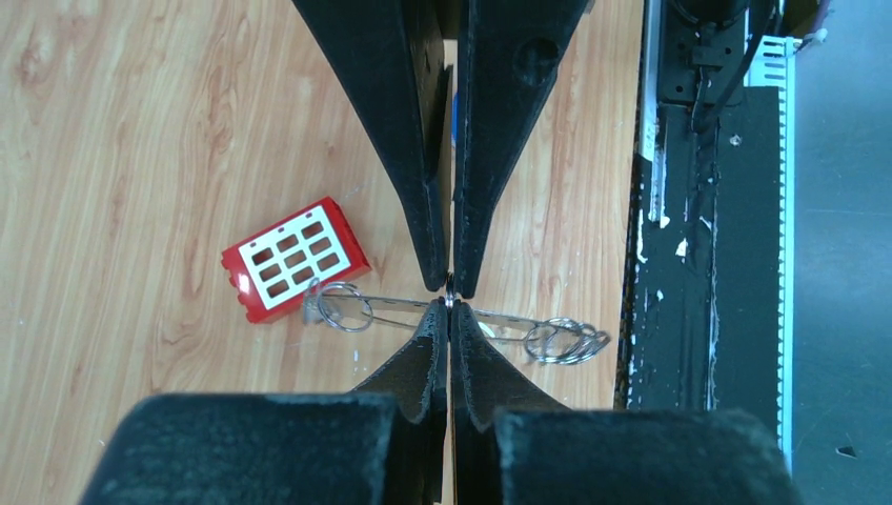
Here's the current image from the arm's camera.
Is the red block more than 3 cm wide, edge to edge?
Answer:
Yes.
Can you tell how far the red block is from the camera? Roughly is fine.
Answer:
~35 cm.
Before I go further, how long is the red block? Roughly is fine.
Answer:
~10 cm.
